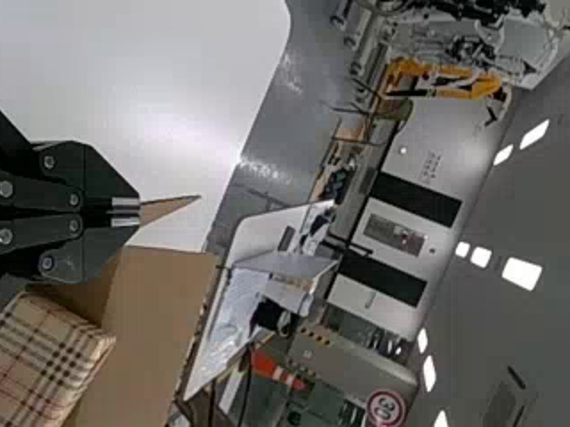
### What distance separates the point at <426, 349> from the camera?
Approx. 817.8 cm

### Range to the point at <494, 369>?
Approx. 432.2 cm

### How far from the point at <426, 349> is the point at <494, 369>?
Approx. 407.5 cm

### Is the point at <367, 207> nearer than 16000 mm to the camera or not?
Yes

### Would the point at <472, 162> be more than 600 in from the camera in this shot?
No

